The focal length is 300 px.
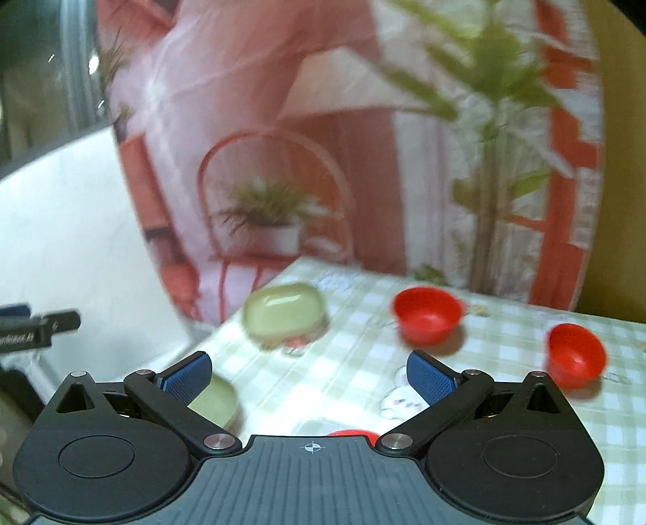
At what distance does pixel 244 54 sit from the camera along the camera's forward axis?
50.9 cm

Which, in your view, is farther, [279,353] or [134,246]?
[134,246]

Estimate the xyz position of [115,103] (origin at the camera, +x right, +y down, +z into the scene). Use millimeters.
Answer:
(-634, -573, 725)

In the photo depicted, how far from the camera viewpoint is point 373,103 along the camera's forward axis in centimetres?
48.1

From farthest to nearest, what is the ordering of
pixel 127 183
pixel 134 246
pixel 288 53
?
pixel 134 246
pixel 127 183
pixel 288 53

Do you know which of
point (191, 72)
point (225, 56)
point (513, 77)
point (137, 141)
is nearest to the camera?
point (513, 77)

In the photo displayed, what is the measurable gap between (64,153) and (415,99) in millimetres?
1152

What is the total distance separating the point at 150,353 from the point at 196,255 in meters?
0.612

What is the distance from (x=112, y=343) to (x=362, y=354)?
3.735ft

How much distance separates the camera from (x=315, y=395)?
410mm

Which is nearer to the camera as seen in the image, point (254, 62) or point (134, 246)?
point (254, 62)

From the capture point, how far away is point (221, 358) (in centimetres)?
49.8

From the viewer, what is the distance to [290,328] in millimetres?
543

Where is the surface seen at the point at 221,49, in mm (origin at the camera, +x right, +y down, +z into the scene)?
(-194, -511, 517)

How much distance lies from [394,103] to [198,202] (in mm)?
585

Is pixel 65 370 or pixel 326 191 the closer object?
pixel 326 191

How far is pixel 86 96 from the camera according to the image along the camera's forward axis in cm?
85.2

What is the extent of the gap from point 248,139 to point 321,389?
0.543m

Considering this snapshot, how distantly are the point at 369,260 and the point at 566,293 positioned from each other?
47.2cm

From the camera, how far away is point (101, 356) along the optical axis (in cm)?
107.6

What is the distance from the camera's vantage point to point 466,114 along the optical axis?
16.46 inches

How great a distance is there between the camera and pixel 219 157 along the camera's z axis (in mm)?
692

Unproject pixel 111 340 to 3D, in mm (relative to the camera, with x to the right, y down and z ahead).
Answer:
(-849, 264, 1094)
